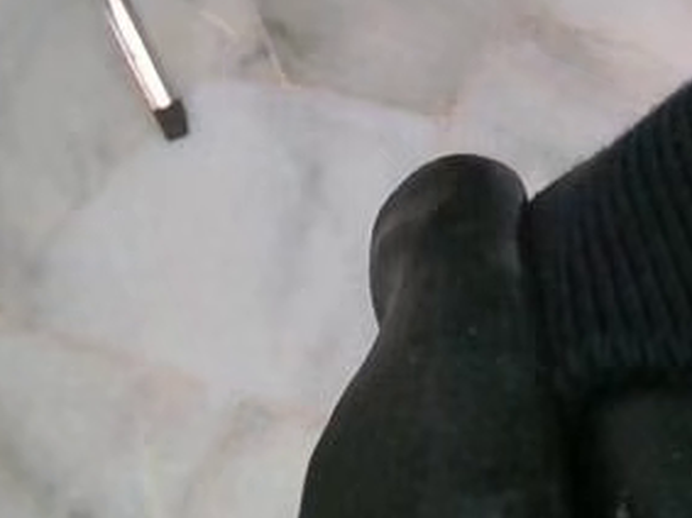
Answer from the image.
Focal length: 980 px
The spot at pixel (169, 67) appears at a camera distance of 941 millimetres.
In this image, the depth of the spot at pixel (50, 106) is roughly 967 millimetres.
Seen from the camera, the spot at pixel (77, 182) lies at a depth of 923 millimetres.
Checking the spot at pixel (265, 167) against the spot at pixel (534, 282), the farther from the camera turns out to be the spot at pixel (265, 167).
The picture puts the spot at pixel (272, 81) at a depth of 900 millimetres.
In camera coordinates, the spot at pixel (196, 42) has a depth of 943 millimetres.
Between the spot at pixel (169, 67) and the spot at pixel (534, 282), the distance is 908 millimetres.
